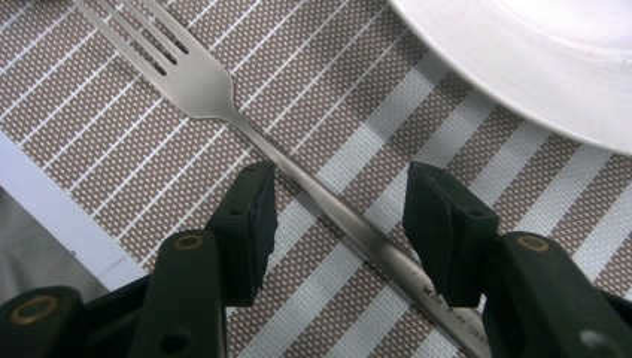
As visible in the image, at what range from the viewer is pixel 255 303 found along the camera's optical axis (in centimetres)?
11.5

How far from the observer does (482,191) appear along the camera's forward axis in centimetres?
12.1

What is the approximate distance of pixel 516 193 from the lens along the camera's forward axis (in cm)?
12.2

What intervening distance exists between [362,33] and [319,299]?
102mm

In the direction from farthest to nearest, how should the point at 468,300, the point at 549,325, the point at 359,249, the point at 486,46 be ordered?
the point at 359,249, the point at 486,46, the point at 468,300, the point at 549,325

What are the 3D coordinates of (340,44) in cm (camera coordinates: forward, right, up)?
(12.6, 1.0, 5.2)

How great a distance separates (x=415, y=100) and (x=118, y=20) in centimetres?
11.8

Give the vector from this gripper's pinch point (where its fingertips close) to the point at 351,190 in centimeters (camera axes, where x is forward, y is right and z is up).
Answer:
(0.8, 0.4, 0.2)

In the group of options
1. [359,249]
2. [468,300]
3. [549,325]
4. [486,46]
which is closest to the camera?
[549,325]

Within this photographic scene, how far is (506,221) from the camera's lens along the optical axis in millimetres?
121

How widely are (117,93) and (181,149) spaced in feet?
0.108

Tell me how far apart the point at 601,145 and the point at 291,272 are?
0.333ft

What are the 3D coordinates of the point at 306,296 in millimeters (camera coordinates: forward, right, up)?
(116, -3, -42)

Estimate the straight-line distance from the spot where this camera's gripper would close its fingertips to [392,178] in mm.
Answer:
23

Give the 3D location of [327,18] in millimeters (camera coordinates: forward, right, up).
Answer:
(127, 5, 63)

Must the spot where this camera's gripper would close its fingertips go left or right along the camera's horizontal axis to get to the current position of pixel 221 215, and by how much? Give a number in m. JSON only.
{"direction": "left", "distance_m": 0.029}

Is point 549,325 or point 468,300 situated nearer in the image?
point 549,325

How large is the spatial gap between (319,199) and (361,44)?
6.3 cm

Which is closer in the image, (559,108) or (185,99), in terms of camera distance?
(559,108)

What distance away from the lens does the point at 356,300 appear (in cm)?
11.7

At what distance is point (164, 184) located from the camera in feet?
0.389

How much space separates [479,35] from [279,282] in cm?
10.3

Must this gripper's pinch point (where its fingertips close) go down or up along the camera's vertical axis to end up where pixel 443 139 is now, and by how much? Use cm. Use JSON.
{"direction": "up", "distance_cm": 2.1}

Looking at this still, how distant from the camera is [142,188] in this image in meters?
0.118

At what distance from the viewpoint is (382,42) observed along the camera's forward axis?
12.6 centimetres

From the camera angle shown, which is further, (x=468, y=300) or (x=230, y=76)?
(x=230, y=76)

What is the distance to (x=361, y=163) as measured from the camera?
0.121m
